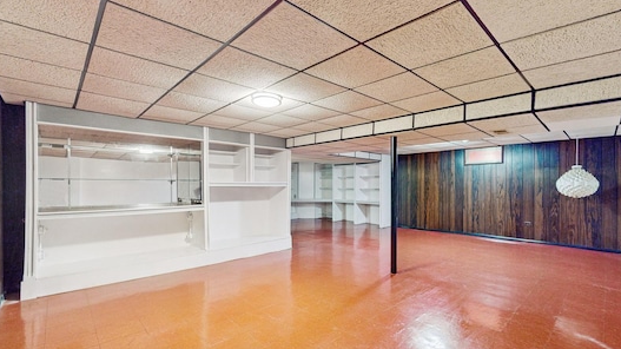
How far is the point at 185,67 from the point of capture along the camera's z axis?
8.23ft

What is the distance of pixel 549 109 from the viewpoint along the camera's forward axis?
9.19 ft

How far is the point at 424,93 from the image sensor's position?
10.0ft

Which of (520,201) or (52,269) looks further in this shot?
(520,201)

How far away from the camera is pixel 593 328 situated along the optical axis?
2529mm

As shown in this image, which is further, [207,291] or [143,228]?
[143,228]

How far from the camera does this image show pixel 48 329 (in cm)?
281

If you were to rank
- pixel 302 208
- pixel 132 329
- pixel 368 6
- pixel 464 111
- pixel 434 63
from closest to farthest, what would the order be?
1. pixel 368 6
2. pixel 434 63
3. pixel 132 329
4. pixel 464 111
5. pixel 302 208

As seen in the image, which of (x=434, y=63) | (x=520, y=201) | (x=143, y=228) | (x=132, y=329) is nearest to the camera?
(x=434, y=63)

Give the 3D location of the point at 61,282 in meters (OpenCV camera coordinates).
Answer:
(-3.02, 1.32, 3.78)

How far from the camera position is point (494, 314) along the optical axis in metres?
2.88

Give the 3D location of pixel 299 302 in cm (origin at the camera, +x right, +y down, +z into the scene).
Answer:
(-11, 144, 330)

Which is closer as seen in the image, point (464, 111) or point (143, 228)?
point (464, 111)

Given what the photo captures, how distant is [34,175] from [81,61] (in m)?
2.11

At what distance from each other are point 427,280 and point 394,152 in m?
1.86

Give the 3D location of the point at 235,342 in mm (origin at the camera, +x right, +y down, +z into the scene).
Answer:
(-623, 1407, 2482)

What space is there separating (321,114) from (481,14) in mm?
2522

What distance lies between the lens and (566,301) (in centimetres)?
315

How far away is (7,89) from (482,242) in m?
7.95

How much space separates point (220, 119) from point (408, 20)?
3.32m

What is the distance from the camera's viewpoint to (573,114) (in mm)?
2983

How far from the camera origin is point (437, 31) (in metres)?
1.82

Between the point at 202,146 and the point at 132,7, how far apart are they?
11.5 feet
